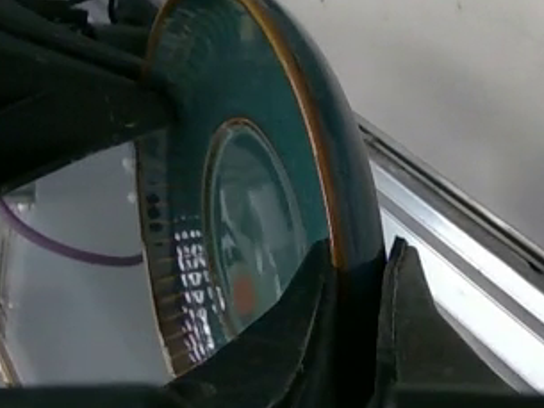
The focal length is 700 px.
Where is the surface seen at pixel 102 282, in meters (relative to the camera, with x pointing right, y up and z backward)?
(-0.155, -0.072, -0.691)

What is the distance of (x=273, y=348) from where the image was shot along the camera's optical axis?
0.090 metres

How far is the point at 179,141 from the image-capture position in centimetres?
23.0

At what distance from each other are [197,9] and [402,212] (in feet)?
0.643

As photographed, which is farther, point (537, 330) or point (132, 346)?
point (132, 346)

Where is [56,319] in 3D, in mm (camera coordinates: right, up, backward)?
(-230, -125, -814)

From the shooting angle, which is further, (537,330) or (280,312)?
(537,330)

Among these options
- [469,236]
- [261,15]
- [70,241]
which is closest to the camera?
[261,15]

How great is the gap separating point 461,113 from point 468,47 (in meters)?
0.031

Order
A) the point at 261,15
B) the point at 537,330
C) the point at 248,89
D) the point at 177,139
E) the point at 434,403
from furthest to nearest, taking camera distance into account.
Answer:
1. the point at 537,330
2. the point at 177,139
3. the point at 248,89
4. the point at 261,15
5. the point at 434,403

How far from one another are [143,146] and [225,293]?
0.057 meters

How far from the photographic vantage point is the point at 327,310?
0.350 feet

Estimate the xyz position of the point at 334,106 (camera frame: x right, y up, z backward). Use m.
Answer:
(0.012, 0.019, -0.133)

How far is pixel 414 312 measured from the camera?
100 mm

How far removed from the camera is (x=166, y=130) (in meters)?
0.234

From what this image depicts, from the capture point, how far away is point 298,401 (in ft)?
0.240

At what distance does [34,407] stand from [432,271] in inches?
12.55

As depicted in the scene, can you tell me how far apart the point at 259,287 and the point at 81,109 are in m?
0.082

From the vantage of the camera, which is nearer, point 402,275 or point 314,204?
point 402,275

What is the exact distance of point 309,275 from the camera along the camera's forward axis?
121 millimetres

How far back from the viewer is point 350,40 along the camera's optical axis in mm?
381

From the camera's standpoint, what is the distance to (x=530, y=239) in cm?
29.2

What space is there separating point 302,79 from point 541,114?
0.182 m
